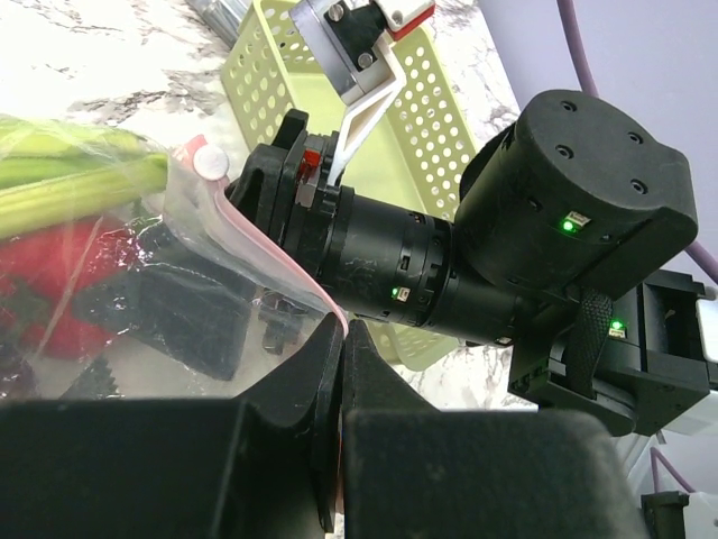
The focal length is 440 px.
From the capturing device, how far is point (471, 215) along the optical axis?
0.574ft

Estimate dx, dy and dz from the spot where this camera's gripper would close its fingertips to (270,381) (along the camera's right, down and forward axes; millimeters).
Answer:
(-12, 3, -60)

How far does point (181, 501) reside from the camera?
0.096 feet

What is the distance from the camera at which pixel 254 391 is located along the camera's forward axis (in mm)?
83

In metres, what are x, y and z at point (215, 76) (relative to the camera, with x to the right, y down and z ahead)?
(-0.122, -0.165, 0.365)

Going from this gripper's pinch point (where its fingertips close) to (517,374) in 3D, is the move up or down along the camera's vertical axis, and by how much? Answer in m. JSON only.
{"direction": "down", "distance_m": 0.029}

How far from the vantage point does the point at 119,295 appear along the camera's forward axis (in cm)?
19.7

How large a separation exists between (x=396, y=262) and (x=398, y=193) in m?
0.29

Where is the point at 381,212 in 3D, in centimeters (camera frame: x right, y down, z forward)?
(0.9, -2.8, 19.6)

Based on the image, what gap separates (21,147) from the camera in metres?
0.18

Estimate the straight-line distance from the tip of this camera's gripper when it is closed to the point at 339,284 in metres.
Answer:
0.04

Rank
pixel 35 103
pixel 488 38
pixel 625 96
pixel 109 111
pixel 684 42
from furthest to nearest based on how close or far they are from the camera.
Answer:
1. pixel 488 38
2. pixel 625 96
3. pixel 684 42
4. pixel 109 111
5. pixel 35 103

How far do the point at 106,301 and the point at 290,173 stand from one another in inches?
4.37

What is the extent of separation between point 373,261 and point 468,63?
59.1 cm

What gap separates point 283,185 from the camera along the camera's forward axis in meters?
0.16

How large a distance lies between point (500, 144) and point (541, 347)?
0.09m

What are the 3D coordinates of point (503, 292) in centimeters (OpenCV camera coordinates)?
(6.3, 0.8, 19.7)

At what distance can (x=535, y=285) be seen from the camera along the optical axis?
172mm

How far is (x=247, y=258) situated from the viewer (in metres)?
0.17

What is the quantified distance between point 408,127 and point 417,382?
0.27 m

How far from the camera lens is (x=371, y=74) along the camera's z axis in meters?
0.17

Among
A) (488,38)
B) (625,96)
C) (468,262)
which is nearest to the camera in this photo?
(468,262)

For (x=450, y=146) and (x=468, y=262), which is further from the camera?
(x=450, y=146)

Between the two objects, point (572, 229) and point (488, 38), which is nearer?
point (572, 229)

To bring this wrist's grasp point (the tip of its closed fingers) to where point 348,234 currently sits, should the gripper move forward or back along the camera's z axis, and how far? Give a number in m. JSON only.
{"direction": "forward", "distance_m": 0.039}

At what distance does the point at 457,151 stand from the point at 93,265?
356mm

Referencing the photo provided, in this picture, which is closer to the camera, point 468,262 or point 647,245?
point 647,245
